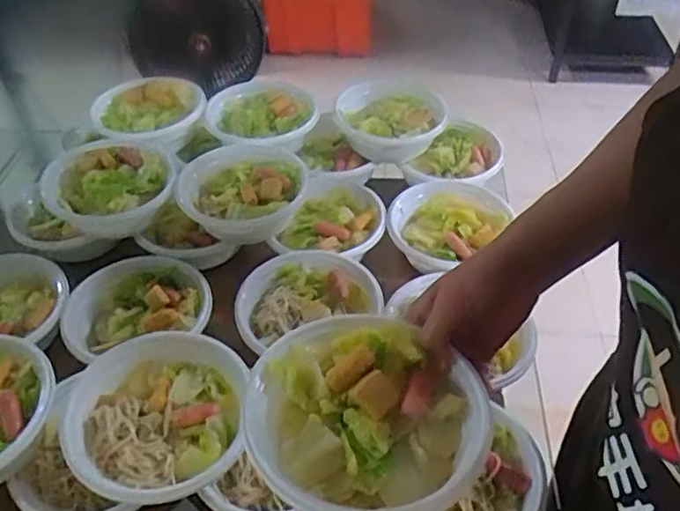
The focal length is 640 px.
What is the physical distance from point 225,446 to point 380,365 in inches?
7.12

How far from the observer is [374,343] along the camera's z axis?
18.39 inches

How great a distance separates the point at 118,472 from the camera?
53.4 centimetres

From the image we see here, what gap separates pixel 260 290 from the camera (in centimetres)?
75.1

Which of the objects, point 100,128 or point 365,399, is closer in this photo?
point 365,399

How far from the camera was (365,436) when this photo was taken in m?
0.428

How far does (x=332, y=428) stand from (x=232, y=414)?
0.175 meters

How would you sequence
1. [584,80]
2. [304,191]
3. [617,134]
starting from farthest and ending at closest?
[584,80] > [304,191] > [617,134]

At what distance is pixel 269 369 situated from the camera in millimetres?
459

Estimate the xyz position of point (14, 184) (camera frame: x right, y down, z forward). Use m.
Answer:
(-0.481, -0.105, 0.952)

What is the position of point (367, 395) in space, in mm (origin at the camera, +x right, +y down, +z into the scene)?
(19, 96, 442)

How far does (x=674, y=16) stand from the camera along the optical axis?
7.945 feet

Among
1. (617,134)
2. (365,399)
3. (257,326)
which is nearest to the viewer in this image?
(365,399)

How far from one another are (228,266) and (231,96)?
25.2cm

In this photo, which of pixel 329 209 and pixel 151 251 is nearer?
pixel 151 251

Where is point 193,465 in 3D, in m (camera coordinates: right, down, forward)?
(-0.123, 0.176, 0.541)

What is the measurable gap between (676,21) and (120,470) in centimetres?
261.5

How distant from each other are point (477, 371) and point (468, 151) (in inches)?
21.68

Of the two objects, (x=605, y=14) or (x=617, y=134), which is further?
(x=605, y=14)

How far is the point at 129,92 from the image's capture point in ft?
2.820

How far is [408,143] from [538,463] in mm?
462

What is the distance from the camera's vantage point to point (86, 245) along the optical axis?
78.4 centimetres

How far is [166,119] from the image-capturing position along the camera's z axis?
89.4 cm
